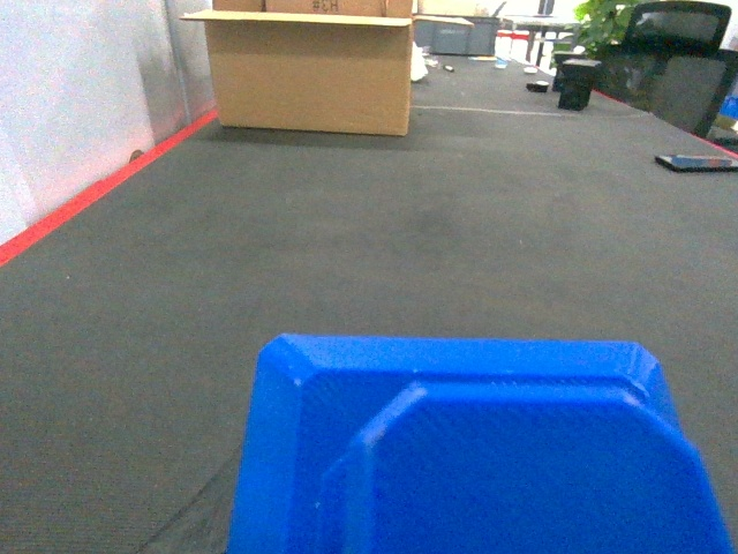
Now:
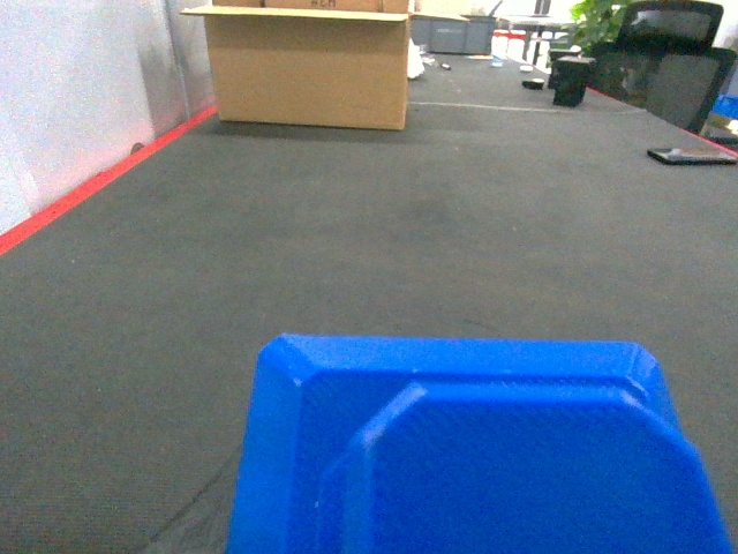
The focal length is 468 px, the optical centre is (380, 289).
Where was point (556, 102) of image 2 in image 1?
[561, 105]
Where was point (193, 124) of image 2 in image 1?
[193, 130]
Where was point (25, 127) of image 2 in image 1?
[22, 137]
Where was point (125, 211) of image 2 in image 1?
[123, 222]
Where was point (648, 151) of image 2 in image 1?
[656, 157]
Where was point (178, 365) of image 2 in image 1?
[174, 389]
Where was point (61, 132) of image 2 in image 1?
[59, 140]
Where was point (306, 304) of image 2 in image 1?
[307, 322]
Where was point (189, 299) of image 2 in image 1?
[187, 317]
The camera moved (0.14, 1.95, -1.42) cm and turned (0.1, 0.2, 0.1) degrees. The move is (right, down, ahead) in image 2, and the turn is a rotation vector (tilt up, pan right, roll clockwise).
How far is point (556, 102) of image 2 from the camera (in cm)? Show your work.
In image 1: (561, 105)
Lens distortion: small
With the camera's turn undone = (561, 105) rotated by (-0.1, -0.2, -0.1) degrees = (559, 106)
Parallax in y = 106 − 102 = 4 px, too small to triangulate
Estimated depth ≈ 152.3 cm
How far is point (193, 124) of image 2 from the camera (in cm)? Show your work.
In image 1: (193, 130)
Lens distortion: small
With the camera's turn undone = (193, 130) rotated by (-0.1, -0.2, -0.1) degrees = (191, 131)
Parallax in y = 131 − 124 = 7 px, too small to triangulate
Estimated depth ≈ 114.4 cm
